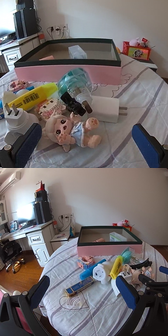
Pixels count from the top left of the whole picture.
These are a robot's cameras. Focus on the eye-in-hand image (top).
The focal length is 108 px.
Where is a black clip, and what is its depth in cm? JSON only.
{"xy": [74, 105], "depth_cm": 11.5}
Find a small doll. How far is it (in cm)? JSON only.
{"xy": [70, 131], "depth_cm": 12.9}
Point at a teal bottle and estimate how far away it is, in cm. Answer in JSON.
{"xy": [76, 84], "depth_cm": 18.9}
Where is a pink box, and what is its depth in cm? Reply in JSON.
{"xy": [41, 73], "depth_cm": 25.0}
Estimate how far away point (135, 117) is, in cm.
16.8
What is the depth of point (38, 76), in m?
0.258
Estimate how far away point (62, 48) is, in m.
0.431
